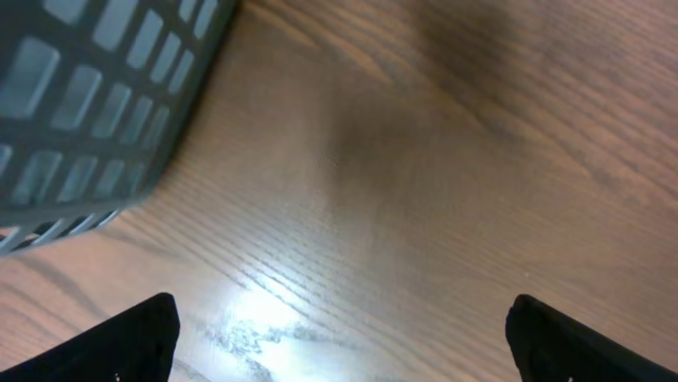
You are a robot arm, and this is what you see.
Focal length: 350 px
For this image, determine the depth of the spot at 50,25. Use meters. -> 0.111
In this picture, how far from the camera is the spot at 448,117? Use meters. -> 0.253
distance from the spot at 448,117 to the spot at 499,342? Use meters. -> 0.168
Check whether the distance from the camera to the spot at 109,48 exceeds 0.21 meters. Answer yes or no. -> No.
